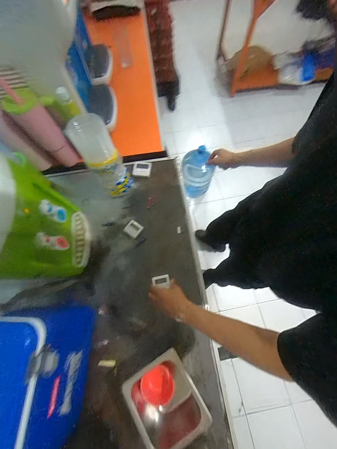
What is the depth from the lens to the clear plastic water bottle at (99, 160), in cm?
55.4
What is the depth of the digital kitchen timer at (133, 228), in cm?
64.5
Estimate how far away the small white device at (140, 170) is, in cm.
71.6
